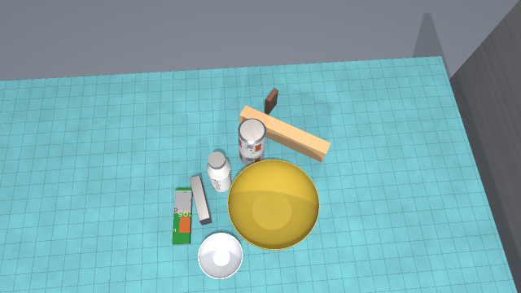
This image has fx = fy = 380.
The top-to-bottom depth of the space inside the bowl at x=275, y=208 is 6.2 centimeters.
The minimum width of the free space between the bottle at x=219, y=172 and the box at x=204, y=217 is 1.8 centimeters.
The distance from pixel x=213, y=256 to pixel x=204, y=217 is 8.3 centimeters.
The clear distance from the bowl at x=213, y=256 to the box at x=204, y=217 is 2.9 centimeters.
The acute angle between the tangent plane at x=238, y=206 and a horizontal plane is 45°.
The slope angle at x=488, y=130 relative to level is 90°.
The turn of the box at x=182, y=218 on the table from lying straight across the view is 89°.
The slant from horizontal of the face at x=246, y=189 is 42°.
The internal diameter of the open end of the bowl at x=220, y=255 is 8.2 centimeters.
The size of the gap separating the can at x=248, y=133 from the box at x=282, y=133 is 2.8 centimeters.
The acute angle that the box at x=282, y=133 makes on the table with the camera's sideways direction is 26°.
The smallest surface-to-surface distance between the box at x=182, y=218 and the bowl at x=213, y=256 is 2.8 centimeters.
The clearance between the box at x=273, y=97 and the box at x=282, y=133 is 2.5 centimeters.
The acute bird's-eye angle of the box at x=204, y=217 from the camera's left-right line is 74°.
